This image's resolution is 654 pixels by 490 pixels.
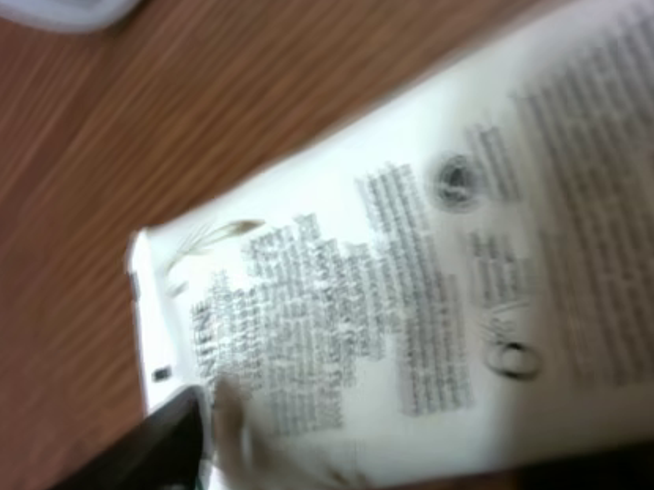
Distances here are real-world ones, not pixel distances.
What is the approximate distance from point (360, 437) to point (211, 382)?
33 millimetres

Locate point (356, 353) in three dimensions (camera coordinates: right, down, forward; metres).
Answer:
(0.005, 0.019, 0.090)

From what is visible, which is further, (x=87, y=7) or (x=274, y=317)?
(x=87, y=7)

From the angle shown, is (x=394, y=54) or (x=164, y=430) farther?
(x=394, y=54)

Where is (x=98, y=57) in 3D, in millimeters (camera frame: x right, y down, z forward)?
(-71, -59, 162)

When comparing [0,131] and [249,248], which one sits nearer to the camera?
[249,248]

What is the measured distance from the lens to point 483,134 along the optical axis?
0.270ft

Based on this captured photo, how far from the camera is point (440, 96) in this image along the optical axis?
0.089m

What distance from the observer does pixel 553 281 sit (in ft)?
0.249

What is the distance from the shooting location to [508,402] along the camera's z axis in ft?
0.259

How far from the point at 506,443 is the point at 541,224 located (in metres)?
0.035

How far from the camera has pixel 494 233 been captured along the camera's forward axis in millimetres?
80

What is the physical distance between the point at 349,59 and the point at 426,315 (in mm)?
63

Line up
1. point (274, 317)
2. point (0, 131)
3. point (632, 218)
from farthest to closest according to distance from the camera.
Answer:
point (0, 131) → point (274, 317) → point (632, 218)

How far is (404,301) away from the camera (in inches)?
3.40

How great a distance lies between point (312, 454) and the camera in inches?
3.75

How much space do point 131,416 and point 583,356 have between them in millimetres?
139

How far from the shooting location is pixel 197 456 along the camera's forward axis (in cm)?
8.9

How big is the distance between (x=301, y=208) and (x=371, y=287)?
2.2 centimetres

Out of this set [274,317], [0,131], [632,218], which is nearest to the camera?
[632,218]

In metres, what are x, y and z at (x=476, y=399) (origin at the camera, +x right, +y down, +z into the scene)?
(0.024, 0.025, 0.081)

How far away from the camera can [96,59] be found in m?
0.163
